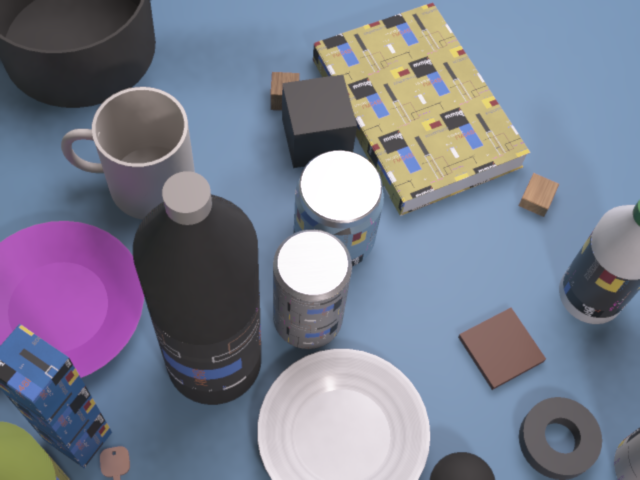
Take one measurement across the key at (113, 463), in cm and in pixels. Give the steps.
Real size ≈ 2.5 cm
Edges: (100, 463), (129, 463)
Apparent size = 129 − 100 = 29 px
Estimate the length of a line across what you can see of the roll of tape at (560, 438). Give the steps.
Real size ≈ 6.9 cm
Edges: (531, 409), (589, 467)
Apparent size = √((589 − 531)² + (467 − 409)²) = 82 px
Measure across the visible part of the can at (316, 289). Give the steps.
Real size ≈ 6.3 cm
Edges: (273, 289), (347, 289)
Apparent size = 347 − 273 = 74 px
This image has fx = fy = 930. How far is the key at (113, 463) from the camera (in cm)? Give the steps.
Depth = focal length × real size ÷ apparent size = 930 × 2.5 ÷ 29 = 80.2 cm
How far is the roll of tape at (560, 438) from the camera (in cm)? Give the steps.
Depth = focal length × real size ÷ apparent size = 930 × 6.9 ÷ 82 = 78.3 cm
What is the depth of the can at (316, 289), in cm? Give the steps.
Depth = focal length × real size ÷ apparent size = 930 × 6.3 ÷ 74 = 79.2 cm
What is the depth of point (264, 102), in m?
0.994
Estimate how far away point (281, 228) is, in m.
0.927
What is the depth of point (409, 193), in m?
0.918
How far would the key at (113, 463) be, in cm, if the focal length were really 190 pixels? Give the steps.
Depth = focal length × real size ÷ apparent size = 190 × 2.5 ÷ 29 = 16.4 cm
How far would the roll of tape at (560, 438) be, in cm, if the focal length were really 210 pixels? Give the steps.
Depth = focal length × real size ÷ apparent size = 210 × 6.9 ÷ 82 = 17.7 cm
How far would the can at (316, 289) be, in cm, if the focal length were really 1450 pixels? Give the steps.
Depth = focal length × real size ÷ apparent size = 1450 × 6.3 ÷ 74 = 123.4 cm
